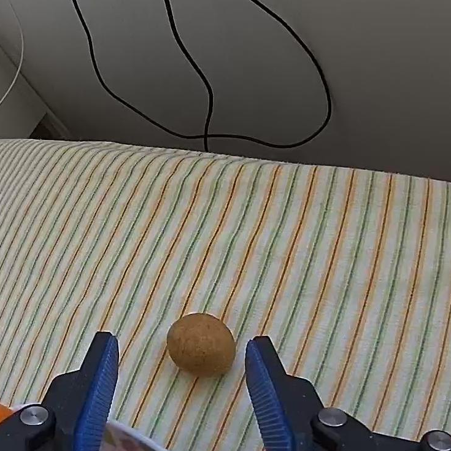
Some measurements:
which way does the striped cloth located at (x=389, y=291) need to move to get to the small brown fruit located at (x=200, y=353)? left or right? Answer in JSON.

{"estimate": "left"}

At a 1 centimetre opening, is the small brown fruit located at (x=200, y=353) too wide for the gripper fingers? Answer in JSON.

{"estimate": true}

